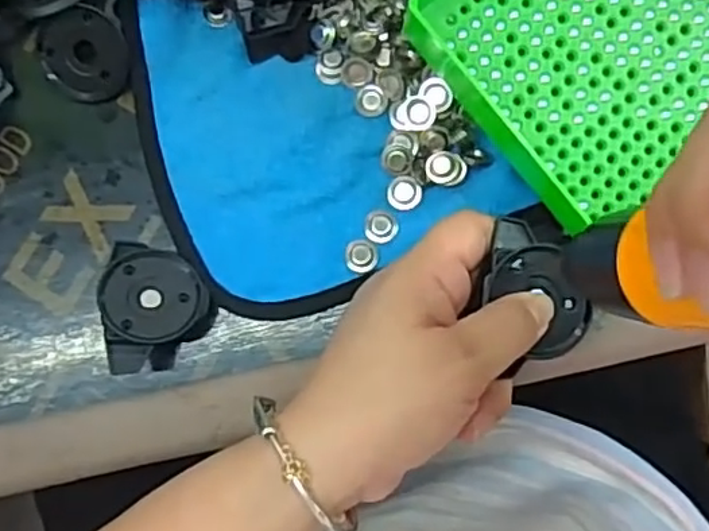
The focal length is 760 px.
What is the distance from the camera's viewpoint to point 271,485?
253 millimetres

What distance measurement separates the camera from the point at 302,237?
33.6cm

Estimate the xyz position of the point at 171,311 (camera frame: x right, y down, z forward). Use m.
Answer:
(-0.078, 0.020, 0.320)

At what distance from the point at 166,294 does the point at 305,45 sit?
5.00 inches

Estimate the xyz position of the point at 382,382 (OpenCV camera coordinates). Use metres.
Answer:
(0.009, 0.039, 0.258)

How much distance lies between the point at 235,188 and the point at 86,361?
0.103 m

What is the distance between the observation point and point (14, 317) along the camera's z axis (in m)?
0.337

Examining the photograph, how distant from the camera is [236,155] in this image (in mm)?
338

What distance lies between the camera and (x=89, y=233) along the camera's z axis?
339 mm

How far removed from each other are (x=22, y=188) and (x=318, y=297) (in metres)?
0.147

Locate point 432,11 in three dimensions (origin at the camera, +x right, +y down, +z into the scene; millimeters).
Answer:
(31, -103, 308)

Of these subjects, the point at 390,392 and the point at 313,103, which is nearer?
the point at 390,392

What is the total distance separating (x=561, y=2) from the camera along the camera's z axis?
311 mm

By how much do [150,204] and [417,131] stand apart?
0.406 feet

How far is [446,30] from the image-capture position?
0.308 metres

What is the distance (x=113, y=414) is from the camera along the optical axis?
0.330 metres

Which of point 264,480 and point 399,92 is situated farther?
point 399,92

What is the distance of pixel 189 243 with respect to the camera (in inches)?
13.19

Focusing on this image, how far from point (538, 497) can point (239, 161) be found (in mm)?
206

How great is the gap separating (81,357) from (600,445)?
0.907ft
